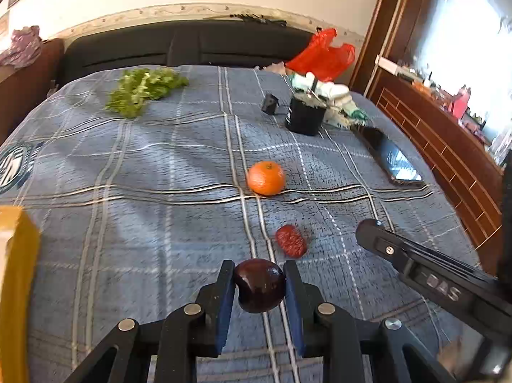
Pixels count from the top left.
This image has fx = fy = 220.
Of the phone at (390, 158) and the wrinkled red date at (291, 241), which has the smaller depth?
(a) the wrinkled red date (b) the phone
(a)
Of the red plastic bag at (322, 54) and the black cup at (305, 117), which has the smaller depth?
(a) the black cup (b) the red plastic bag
(a)
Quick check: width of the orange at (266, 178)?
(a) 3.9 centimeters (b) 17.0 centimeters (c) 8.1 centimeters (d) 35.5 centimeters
(a)
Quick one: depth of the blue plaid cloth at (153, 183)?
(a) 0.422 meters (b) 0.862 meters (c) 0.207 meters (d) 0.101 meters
(c)
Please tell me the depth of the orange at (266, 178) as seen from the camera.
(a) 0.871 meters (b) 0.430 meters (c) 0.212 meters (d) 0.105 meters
(c)
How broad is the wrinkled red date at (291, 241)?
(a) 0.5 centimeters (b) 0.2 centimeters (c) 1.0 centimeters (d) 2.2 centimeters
(d)
